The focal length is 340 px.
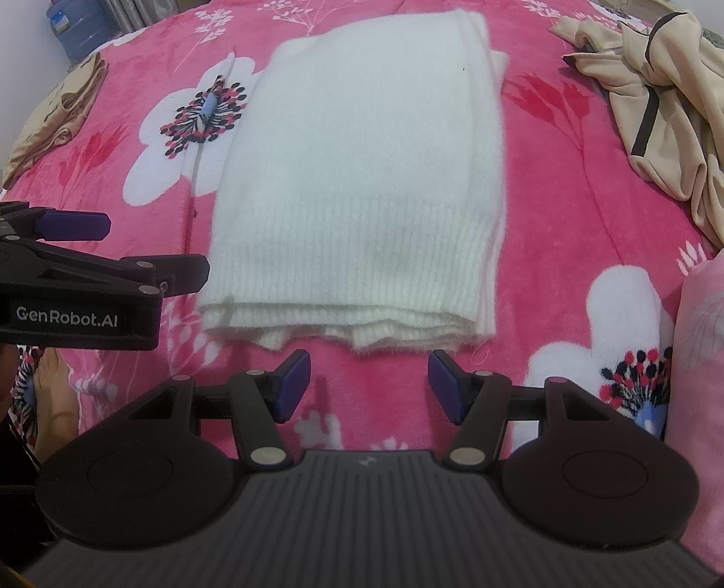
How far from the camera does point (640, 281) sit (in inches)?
7.96

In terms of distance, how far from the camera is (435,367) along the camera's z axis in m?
0.119

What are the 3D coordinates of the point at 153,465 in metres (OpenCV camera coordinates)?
(-0.041, 0.035, 0.048)

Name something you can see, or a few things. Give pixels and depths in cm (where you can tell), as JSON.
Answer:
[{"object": "pink pillow", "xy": [702, 362]}, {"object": "crumpled beige jacket", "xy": [656, 100]}, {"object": "tan garment", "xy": [59, 118]}, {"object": "white knitted sweater", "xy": [362, 181], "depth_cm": 18.8}]

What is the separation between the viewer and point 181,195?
254mm

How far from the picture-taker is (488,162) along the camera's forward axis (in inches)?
7.25

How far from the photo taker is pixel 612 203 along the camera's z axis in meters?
0.230

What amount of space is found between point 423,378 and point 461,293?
0.056 metres

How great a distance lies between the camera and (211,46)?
0.372 meters

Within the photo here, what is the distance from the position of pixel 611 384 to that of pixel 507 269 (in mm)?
111

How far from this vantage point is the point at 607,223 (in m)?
0.222

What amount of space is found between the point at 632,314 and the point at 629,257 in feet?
0.161

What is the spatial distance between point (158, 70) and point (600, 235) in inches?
23.49

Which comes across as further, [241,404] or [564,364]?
[564,364]

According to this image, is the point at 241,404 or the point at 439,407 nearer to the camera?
the point at 241,404

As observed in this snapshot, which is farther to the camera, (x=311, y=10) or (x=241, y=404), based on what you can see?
(x=311, y=10)

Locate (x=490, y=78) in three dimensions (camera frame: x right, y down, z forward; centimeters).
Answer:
(8.8, -14.7, 19.8)

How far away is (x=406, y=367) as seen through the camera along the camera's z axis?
0.635 ft
